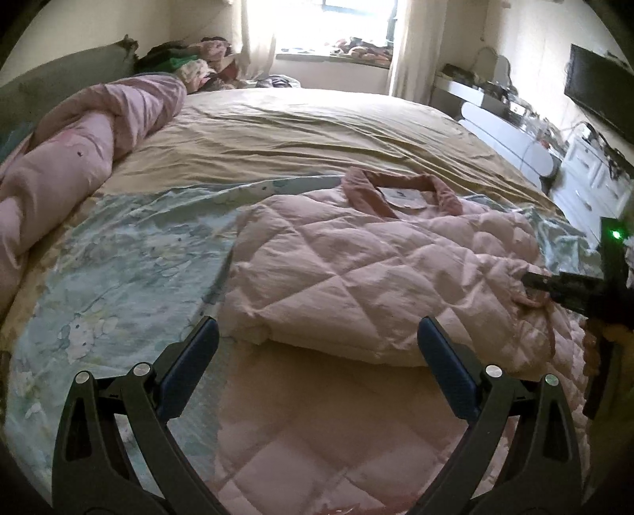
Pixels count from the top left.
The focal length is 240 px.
the spot at (431, 311) depth from viewpoint = 0.19m.
the spot at (308, 421) camera range = 0.16m.
the spot at (216, 243) z distance from camera = 0.34m.
the spot at (458, 262) distance from viewpoint = 0.23m.
